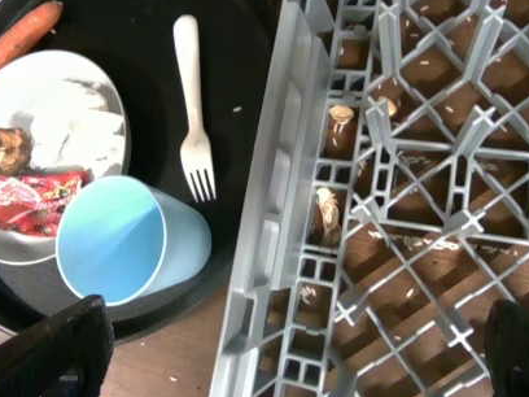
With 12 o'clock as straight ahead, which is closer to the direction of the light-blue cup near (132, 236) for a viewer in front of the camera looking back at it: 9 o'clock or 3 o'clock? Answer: 3 o'clock
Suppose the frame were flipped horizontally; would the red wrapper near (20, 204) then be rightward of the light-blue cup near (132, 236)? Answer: yes
